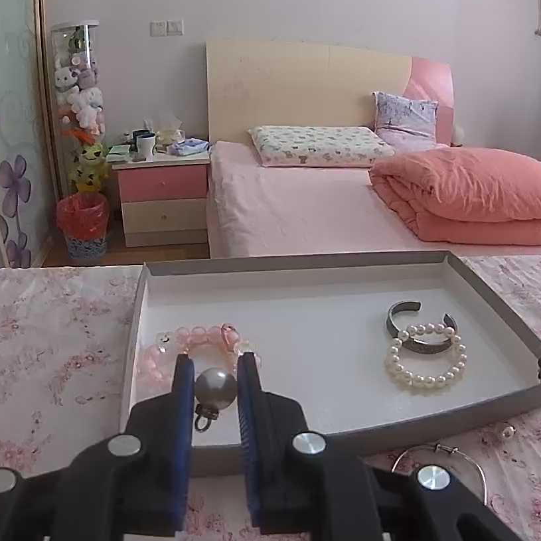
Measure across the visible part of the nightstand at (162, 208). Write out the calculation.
Real span: about 46.2 cm
Edges: (159, 152), (165, 244)
Span in pixels = sqrt((165 - 159)^2 + (244 - 152)^2) = 92 px
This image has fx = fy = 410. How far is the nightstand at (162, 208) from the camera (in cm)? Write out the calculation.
Distance = focal length * real span / span in pixels = 410 * 46.2 / 92 = 205.9 cm
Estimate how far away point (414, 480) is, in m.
0.061
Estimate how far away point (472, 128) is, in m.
2.174
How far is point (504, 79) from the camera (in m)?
2.010
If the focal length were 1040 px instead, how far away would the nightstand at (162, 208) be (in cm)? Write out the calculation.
Distance = focal length * real span / span in pixels = 1040 * 46.2 / 92 = 522.3 cm
